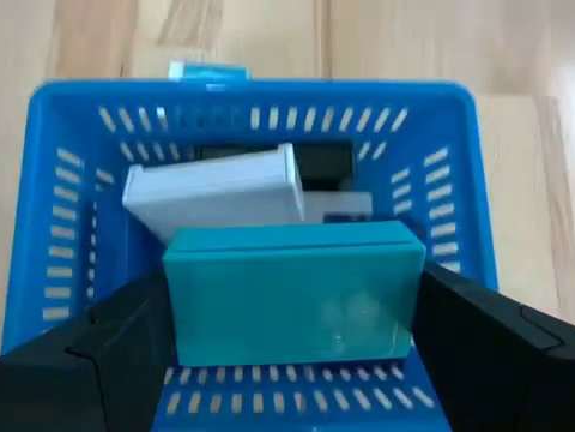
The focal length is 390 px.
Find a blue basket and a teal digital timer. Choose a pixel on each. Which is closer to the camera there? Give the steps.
Blue basket: pixel (104, 125), depth ≈ 14.1 cm
Teal digital timer: pixel (294, 293), depth ≈ 9.5 cm
Compare the depths: 9.5 < 14.1
Closer: teal digital timer
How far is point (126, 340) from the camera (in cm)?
7.1
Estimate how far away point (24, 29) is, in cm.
19.2
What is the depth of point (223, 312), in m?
0.097
